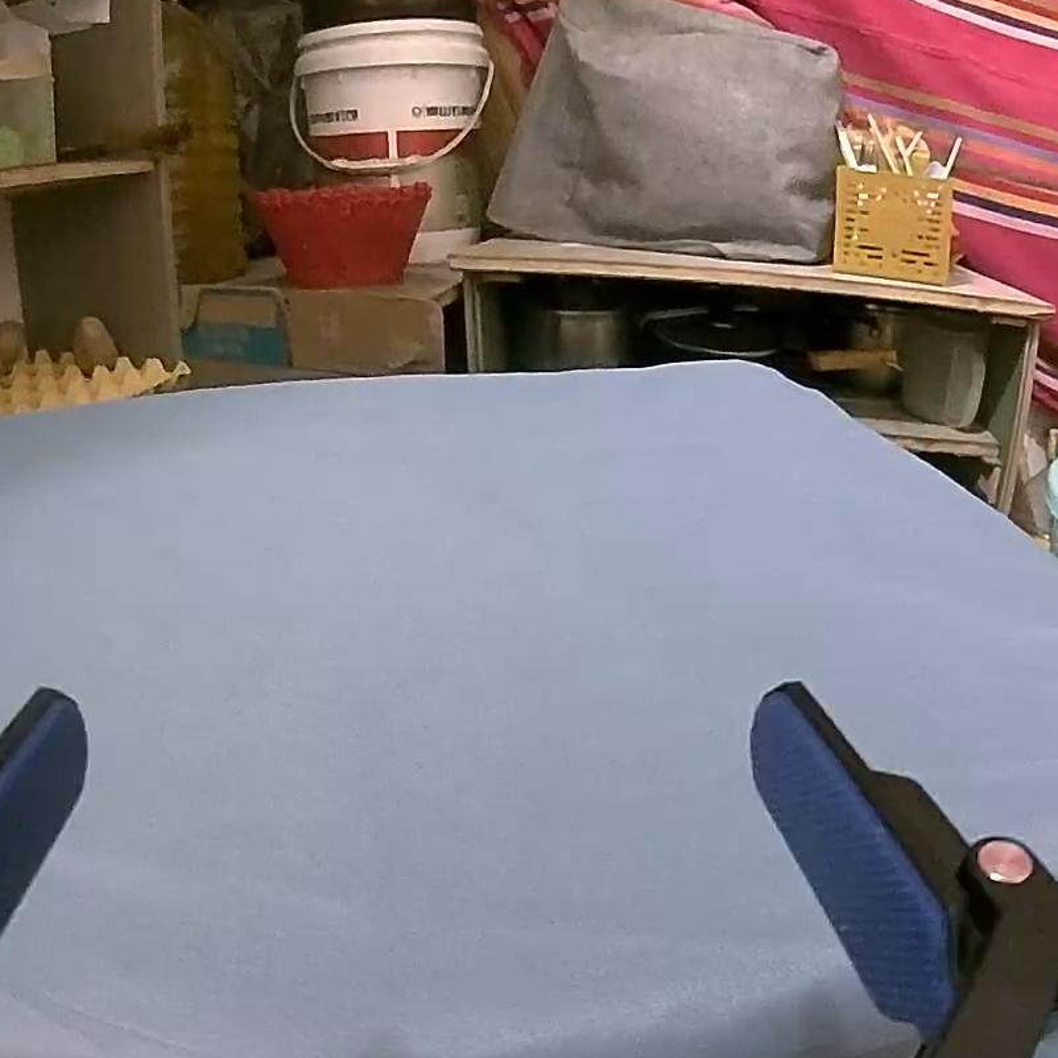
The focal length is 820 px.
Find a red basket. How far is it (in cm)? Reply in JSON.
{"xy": [342, 238], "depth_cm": 97.8}
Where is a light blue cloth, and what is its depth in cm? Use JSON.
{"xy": [422, 958], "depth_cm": 18.7}
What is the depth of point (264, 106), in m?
1.251
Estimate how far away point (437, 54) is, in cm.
108.8
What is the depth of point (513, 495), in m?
0.469
